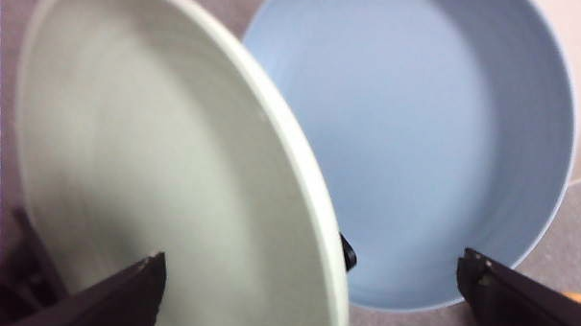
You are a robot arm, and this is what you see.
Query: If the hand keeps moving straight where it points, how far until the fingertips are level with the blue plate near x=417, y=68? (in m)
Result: About 0.127 meters.
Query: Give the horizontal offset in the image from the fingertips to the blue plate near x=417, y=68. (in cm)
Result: Right: 5.5 centimeters.
